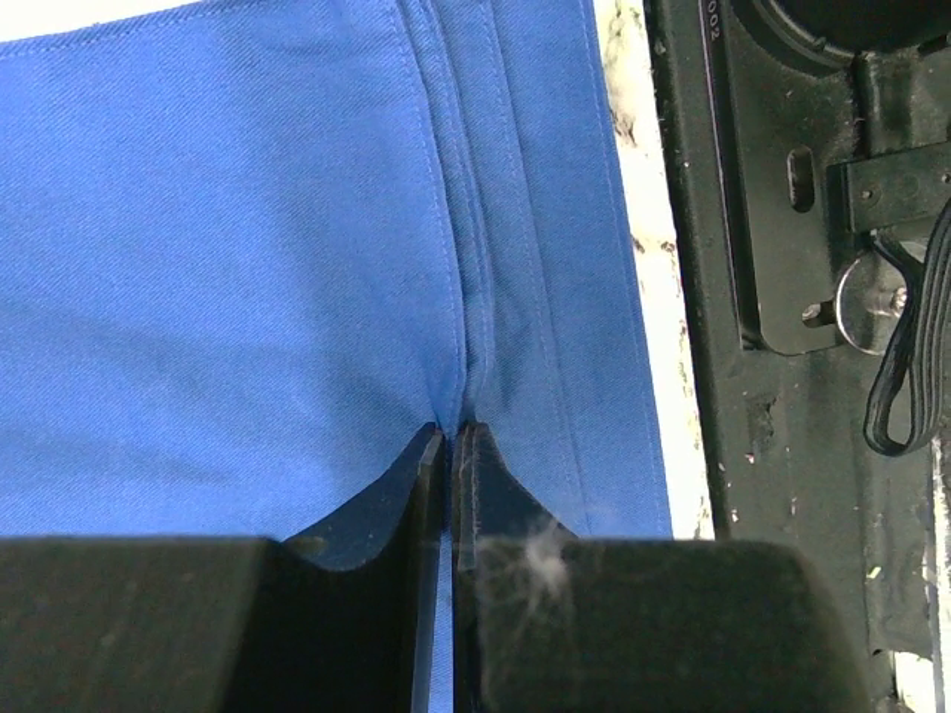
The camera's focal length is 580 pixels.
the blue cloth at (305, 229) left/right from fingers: left by 3.4 cm
